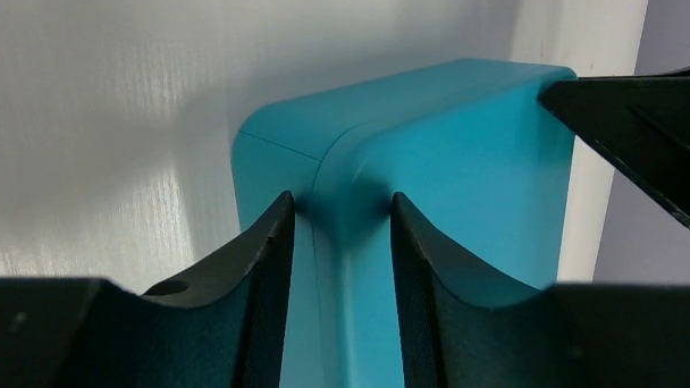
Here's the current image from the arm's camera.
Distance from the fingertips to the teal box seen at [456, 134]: 5.1 centimetres.
